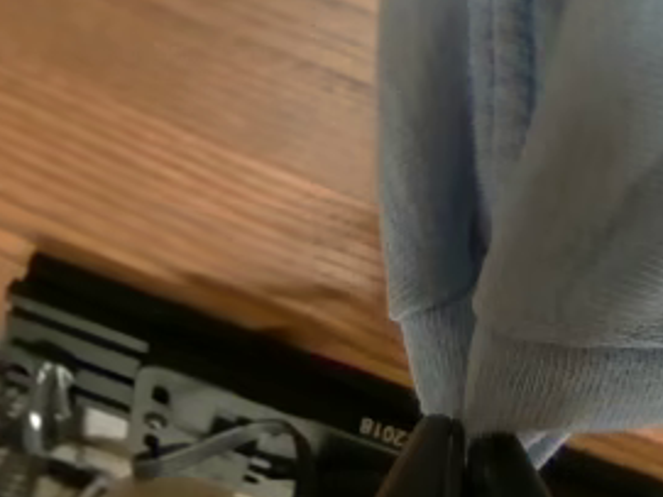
**Which is nearest the camera out of the surface at (99, 1) and the surface at (214, 424)?
Options: the surface at (99, 1) | the surface at (214, 424)**
the surface at (99, 1)

**From the camera, how far is the surface at (549, 3)?
Options: 152 mm | 613 mm | 242 mm | 385 mm**
152 mm

**Verify: the surface at (140, 86) has smaller depth from the camera than the surface at (468, 28).
Options: Yes | No**
No

